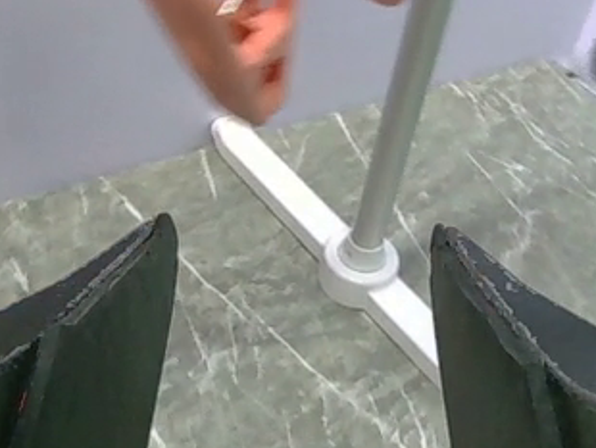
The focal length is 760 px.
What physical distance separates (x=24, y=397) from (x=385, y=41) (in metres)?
0.67

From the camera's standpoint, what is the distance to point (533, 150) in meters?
0.75

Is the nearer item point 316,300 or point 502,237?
point 316,300

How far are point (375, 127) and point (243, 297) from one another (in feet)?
0.85

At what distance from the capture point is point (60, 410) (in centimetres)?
9.2

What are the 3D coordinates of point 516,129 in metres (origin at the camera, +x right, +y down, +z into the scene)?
(0.228, -0.099, 0.771)

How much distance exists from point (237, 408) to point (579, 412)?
43.6cm

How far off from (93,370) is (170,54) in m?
0.51

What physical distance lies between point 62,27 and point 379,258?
274 mm

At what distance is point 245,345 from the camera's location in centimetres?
51.7

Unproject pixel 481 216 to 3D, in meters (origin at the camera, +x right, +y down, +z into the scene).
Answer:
(0.162, -0.007, 0.658)

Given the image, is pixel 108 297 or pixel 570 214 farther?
pixel 570 214

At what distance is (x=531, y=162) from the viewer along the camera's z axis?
2.400 feet

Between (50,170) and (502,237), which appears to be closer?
(50,170)

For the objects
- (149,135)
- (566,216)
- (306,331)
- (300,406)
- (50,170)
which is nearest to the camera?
(300,406)

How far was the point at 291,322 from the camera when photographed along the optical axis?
53.8 centimetres

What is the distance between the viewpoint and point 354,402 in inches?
19.63

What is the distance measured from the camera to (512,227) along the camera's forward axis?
2.146 feet

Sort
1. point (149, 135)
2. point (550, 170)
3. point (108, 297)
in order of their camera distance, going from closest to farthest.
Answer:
point (108, 297) → point (149, 135) → point (550, 170)

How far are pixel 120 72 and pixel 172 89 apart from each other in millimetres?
51

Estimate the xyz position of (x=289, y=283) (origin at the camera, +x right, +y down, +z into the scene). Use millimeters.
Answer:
(-6, 43, 564)

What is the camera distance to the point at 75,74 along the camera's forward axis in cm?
54.5

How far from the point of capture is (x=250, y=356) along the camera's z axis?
0.51 metres
